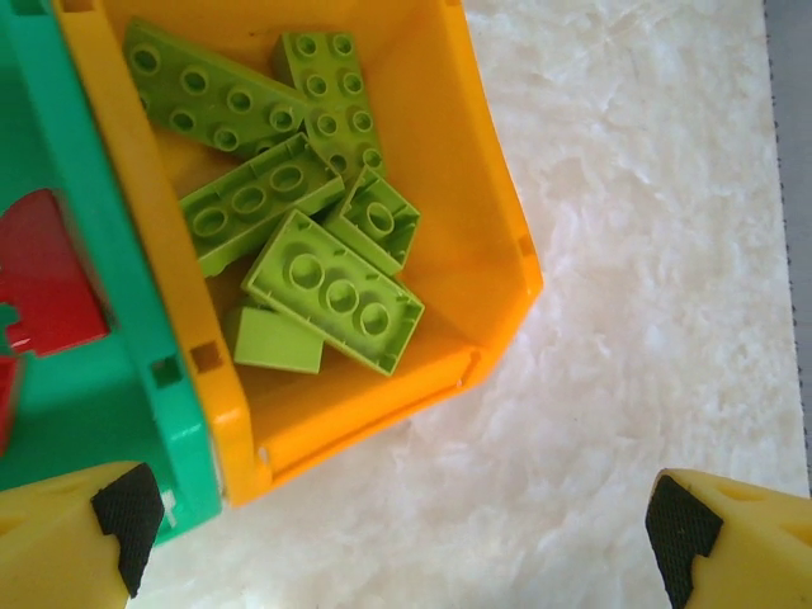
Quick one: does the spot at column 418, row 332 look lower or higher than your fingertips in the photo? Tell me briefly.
In the photo, the spot at column 418, row 332 appears higher than the fingertips.

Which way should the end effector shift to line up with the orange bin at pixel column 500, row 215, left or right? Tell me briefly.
Right, judging by the image.

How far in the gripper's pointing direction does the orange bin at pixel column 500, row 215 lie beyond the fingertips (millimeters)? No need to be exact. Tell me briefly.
That'd be 104 mm.

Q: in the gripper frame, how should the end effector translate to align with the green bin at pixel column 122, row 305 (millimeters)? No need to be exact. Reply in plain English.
66 mm to the left and 21 mm up in the tool frame.

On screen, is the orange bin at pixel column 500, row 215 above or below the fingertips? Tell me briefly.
In the image, the orange bin at pixel column 500, row 215 is above the fingertips.

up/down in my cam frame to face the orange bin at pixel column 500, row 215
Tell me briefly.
Up, toward the orange bin at pixel column 500, row 215.

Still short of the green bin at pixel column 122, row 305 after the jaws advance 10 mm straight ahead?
yes

